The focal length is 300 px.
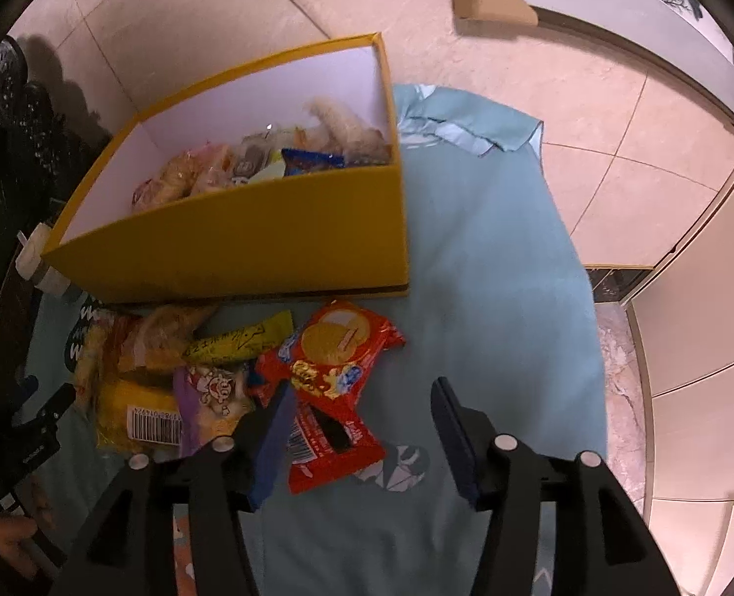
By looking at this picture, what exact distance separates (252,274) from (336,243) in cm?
6.8

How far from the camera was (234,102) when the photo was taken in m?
0.27

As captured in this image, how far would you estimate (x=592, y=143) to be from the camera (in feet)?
1.19

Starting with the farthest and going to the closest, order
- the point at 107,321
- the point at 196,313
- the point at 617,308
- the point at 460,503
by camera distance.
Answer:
the point at 617,308 → the point at 107,321 → the point at 196,313 → the point at 460,503

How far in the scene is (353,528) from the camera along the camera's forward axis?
153 mm

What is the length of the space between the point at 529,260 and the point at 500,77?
28.9 cm

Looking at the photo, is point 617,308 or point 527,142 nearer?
point 527,142

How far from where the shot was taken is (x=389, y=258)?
0.17m

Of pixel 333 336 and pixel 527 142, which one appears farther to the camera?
pixel 527 142

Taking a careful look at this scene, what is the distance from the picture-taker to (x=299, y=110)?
0.958 ft

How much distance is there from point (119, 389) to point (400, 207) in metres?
0.22

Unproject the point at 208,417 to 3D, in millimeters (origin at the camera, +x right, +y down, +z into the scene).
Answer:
(-103, 76, 166)

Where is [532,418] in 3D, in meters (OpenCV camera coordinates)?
(0.108, 0.077, 0.164)

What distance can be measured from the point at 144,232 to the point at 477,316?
0.22m

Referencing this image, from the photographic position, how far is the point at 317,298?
0.726 feet

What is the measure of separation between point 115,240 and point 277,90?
0.766 feet

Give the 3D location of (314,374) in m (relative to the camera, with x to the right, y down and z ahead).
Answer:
(-0.029, 0.041, 0.160)

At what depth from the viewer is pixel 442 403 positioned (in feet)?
0.32

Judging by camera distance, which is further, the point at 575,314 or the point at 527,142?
the point at 527,142

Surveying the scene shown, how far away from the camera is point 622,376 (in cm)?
78.4

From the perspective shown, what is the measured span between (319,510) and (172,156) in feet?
1.47

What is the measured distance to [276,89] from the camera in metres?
0.26

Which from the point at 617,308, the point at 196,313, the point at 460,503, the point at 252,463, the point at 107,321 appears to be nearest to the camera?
the point at 252,463
